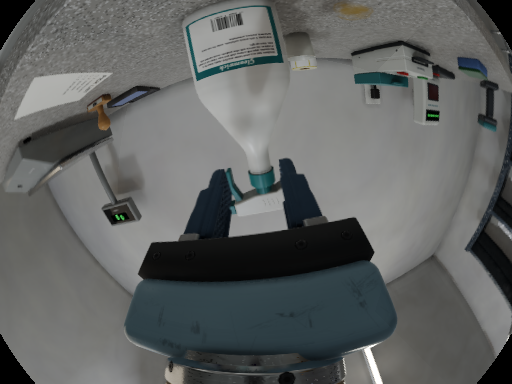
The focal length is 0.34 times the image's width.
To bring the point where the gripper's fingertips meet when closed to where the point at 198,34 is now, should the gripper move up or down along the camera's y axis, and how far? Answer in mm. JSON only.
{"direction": "up", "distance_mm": 144}

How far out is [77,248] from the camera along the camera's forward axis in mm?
685

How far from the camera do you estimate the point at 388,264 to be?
1166 mm

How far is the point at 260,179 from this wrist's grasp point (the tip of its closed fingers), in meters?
0.06

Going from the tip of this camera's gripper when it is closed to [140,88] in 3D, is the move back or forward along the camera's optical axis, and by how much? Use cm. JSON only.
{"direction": "forward", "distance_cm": 16.0}

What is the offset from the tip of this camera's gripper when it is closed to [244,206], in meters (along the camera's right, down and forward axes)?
(-0.014, 0.032, 0.085)

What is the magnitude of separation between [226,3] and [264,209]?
0.835ft

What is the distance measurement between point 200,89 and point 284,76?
0.285ft

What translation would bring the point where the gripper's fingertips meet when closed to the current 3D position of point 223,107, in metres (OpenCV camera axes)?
(-0.032, -0.074, 0.011)

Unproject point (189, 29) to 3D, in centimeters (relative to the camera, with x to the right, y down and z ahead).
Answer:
(-6.8, -16.7, 11.7)

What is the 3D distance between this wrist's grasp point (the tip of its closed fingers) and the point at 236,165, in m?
0.48

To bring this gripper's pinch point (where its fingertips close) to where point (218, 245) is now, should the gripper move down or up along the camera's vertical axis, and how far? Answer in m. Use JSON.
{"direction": "down", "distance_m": 0.034}

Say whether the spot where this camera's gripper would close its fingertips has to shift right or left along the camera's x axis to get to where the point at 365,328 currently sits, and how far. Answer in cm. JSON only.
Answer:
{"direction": "right", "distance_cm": 3.1}

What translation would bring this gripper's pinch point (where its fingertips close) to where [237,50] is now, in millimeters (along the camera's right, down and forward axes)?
(-16, -121, -25)

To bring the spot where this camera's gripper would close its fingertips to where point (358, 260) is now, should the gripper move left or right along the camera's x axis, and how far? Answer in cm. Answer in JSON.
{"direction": "right", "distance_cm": 3.7}

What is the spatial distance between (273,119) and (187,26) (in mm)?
144

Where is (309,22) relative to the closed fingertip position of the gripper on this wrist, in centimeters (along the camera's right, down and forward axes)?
(8.4, -24.8, 1.9)

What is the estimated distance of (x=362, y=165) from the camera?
66.3cm

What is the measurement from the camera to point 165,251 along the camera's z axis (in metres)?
0.07

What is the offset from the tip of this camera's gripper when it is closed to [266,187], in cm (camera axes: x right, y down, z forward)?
(1.5, 0.7, 7.1)
